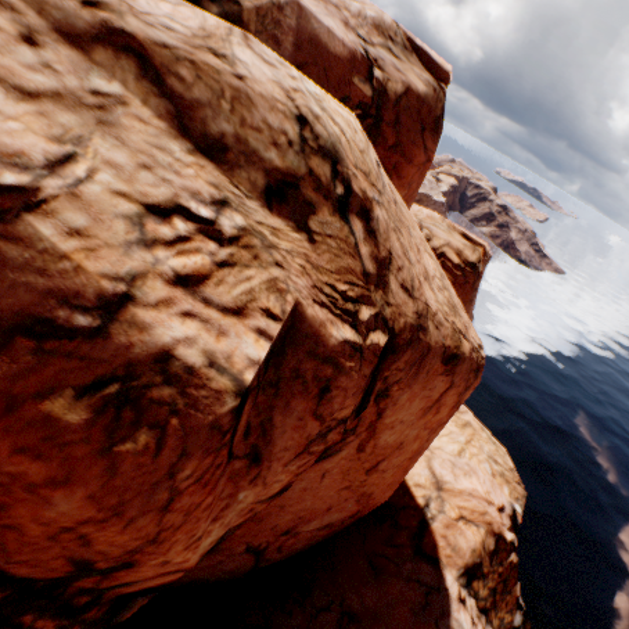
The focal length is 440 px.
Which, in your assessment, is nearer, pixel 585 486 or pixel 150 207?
pixel 150 207

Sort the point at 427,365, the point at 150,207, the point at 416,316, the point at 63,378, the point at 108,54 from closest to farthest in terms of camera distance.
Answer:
the point at 63,378 → the point at 150,207 → the point at 108,54 → the point at 416,316 → the point at 427,365

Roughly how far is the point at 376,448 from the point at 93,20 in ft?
33.5

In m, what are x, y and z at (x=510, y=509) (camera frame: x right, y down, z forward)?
(8.51, 8.43, 18.13)

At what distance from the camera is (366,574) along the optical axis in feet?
48.4

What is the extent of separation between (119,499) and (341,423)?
14.0 ft

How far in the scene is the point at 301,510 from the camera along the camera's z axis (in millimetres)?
11747

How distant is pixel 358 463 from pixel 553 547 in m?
39.2

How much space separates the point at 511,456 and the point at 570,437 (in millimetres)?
14973

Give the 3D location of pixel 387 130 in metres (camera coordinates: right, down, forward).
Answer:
(2.42, -5.92, 14.64)

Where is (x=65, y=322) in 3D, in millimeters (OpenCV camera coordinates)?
(-2357, 87, 4430)

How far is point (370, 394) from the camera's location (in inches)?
359

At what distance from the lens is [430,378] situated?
11.5 meters

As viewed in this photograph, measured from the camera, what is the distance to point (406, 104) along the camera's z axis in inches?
611

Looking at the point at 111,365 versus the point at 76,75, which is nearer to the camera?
the point at 111,365

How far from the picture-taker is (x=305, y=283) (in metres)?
6.89

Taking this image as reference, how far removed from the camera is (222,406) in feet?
16.4

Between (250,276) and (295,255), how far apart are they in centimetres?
124

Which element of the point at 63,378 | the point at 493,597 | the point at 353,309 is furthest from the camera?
the point at 493,597

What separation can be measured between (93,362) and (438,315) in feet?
28.3

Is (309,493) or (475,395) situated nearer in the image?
(309,493)

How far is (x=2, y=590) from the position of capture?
198 inches

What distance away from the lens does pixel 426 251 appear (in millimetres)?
13095
